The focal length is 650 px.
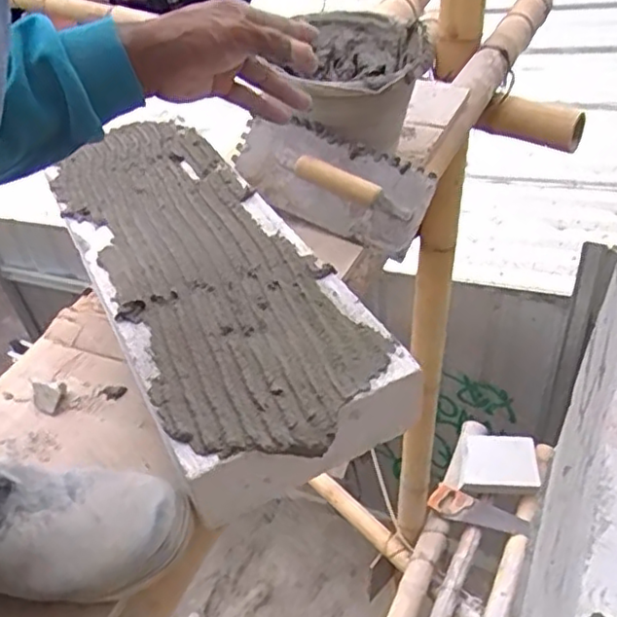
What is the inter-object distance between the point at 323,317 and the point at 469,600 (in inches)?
74.50

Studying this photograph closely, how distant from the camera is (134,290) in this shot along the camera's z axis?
608 mm

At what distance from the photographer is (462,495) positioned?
7.448 feet

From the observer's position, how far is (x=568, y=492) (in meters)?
1.110

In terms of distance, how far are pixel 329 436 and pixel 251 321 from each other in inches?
5.21

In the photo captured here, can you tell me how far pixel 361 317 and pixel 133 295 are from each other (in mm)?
212

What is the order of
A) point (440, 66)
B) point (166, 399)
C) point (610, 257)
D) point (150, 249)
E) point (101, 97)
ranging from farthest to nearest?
point (610, 257), point (440, 66), point (150, 249), point (166, 399), point (101, 97)

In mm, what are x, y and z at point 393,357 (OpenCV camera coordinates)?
(68, 39, 519)

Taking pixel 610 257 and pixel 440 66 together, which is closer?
pixel 440 66

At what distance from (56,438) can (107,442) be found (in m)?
0.049

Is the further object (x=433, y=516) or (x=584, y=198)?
(x=584, y=198)

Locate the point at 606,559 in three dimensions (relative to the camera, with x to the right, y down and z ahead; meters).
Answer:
(0.268, 0.225, 0.588)

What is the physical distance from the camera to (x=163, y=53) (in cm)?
44.8

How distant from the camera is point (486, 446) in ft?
7.664

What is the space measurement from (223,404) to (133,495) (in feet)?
0.302

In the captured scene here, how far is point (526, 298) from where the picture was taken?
7.704 ft

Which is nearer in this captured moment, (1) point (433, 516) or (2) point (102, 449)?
(2) point (102, 449)

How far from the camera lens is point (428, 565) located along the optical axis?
7.077 feet

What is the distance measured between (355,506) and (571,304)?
41.98 inches

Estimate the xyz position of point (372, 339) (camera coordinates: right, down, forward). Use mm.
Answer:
(52, 25, 536)

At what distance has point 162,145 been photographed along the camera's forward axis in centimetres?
80.6

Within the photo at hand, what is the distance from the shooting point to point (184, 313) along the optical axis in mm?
581

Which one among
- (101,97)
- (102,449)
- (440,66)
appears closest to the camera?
(101,97)
